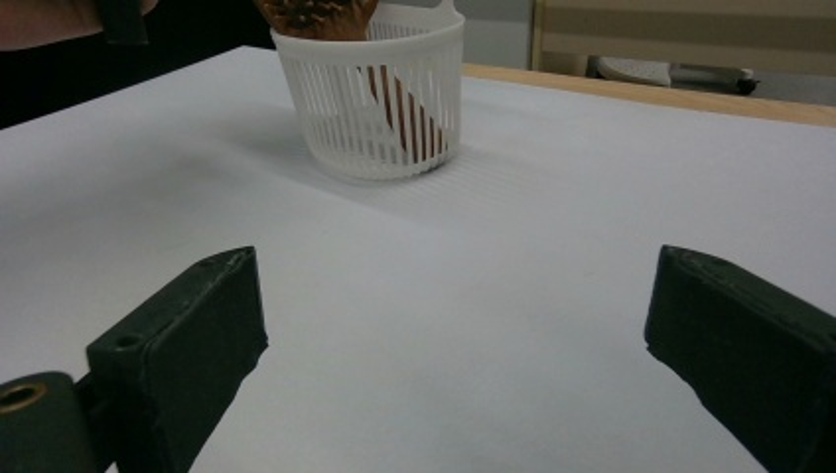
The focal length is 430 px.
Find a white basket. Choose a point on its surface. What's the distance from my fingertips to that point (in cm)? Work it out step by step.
Where the fingertips would meet: at (450, 269), depth: about 11.2 cm
White basket: at (375, 87), depth: about 25.8 cm
Ahead = object depth - fingertip depth = 25.8 - 11.2 = 14.6 cm
Right of the fingertips: about -3.3 cm
Down from the fingertips: about -9.9 cm
Distance = sqrt(ahead^2 + right^2 + down^2) = sqrt(14.6^2 + (-3.3)^2 + (-9.9)^2) = 17.9 cm
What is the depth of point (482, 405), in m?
0.170
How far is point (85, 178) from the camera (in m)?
0.354
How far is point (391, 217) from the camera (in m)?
0.275
